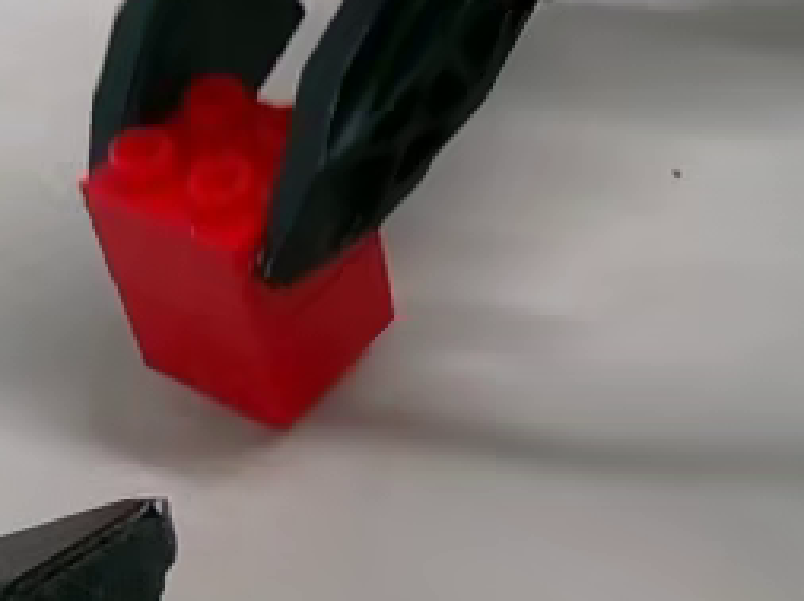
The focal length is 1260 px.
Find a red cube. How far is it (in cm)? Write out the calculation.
Location: (182, 189)
Endpoints: (143, 128), (325, 392)
Apparent size = sqrt((325 - 143)^2 + (392 - 128)^2) = 321 px
Real size: about 4.8 cm
Depth = focal length * real size / apparent size = 1260 * 4.8 / 321 = 18.8 cm
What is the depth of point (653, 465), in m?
0.192
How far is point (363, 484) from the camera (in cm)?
19.1
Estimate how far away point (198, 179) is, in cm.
17.4
